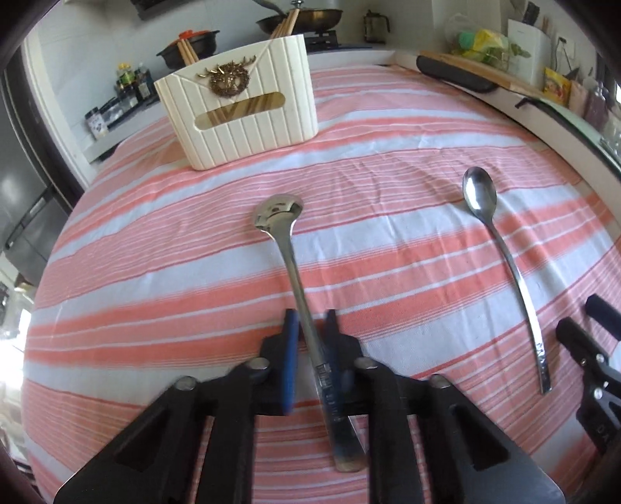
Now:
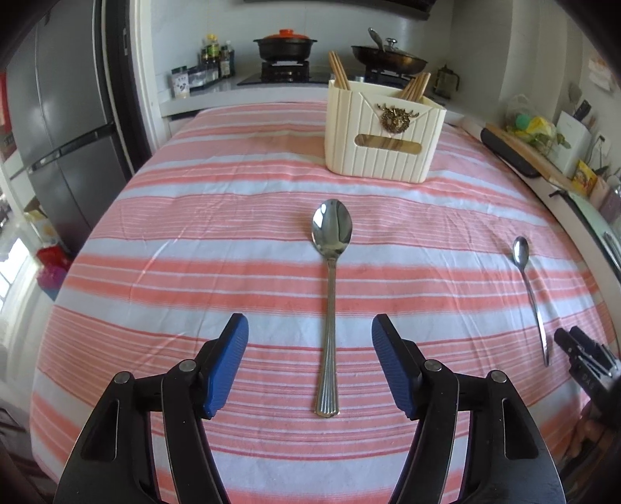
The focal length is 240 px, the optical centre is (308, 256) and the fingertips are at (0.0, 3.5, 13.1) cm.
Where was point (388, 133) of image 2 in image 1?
[229, 99]
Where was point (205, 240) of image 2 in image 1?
[81, 296]
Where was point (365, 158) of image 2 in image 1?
[218, 140]
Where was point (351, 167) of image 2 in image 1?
[209, 157]
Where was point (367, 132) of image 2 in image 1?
[203, 110]
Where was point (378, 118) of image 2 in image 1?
[207, 89]
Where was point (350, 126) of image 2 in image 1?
[182, 112]
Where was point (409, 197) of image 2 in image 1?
[280, 167]
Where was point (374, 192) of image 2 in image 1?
[232, 177]
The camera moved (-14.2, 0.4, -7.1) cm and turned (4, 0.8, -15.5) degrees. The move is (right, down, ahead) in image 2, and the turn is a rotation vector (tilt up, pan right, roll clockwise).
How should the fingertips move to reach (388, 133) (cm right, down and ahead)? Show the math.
In image 1: (229, 99)
Lens distortion: too large to triangulate
Depth ≈ 27.0 cm
Right of the camera ≈ 10.4 cm
Down from the camera ≈ -15.9 cm
From the fingertips = (right, down, depth) - fingertips = (10.4, -15.9, 27.0) - (0.0, 3.5, 13.1) = (10.4, -19.4, 13.9) cm
Between the fingers? no
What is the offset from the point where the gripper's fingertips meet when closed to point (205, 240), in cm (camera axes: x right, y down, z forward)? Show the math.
In image 1: (81, 296)
Lens distortion: too large to triangulate
Depth ≈ 23.0 cm
Right of the camera ≈ -10.5 cm
Down from the camera ≈ -1.7 cm
From the fingertips = (right, down, depth) - fingertips = (-10.5, -1.7, 23.0) - (0.0, 3.5, 13.1) = (-10.5, -5.2, 9.9) cm
Between the fingers? no
